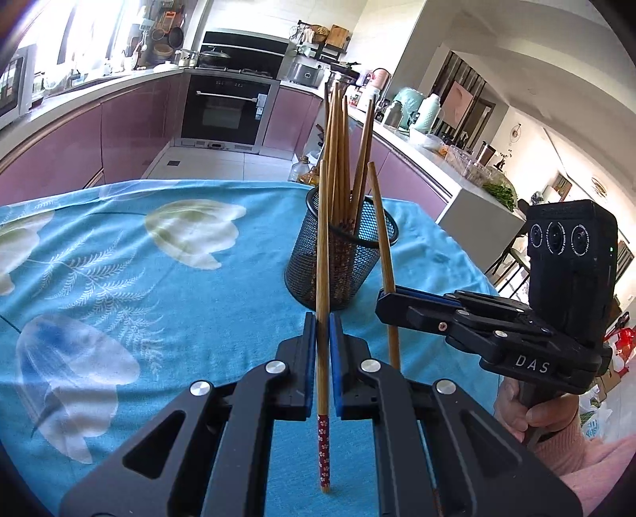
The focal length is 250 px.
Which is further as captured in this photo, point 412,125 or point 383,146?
point 412,125

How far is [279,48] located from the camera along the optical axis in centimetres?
169.4

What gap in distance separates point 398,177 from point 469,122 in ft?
11.943

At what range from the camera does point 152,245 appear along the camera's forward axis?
0.682 feet

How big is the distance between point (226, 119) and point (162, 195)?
1.994 meters

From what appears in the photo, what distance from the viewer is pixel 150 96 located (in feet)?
3.135

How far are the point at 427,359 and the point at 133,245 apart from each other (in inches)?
12.84

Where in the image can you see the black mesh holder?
(338,259)

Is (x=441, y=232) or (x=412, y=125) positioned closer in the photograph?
(x=441, y=232)

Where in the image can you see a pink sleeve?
(588, 457)

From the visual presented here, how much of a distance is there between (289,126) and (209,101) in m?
0.772

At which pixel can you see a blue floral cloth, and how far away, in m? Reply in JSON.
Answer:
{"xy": [119, 259], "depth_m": 0.179}

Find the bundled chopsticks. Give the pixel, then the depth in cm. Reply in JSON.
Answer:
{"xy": [341, 159], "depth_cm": 20.7}

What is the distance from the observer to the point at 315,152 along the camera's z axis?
5.863 ft

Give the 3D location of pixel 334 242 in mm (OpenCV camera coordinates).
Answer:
(11, -10, 181)

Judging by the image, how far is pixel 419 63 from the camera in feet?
3.963

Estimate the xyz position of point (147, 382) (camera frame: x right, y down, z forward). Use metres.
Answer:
(-0.122, 0.089, 0.124)

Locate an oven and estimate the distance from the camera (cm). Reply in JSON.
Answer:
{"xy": [229, 107], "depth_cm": 171.1}

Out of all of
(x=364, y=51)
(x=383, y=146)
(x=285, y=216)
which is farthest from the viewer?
(x=364, y=51)

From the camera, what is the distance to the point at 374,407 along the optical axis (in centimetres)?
6.2

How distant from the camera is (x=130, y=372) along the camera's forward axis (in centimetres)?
12.2

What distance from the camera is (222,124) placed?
5.942 feet
